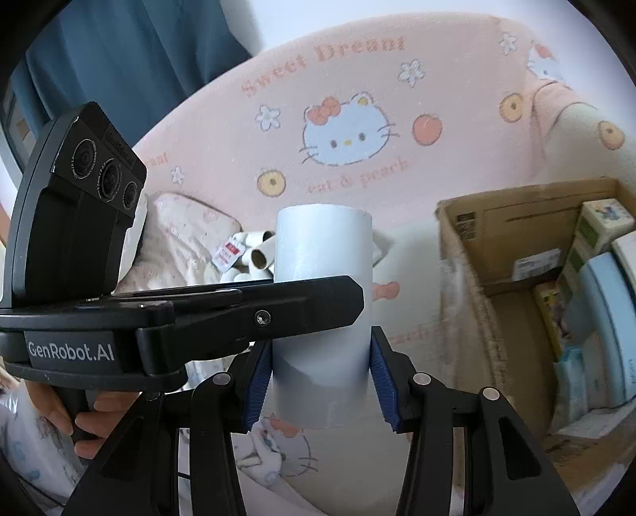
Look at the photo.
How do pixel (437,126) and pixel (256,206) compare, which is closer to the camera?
pixel (437,126)

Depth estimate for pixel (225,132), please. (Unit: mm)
471 mm

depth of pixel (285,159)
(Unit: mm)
491 mm

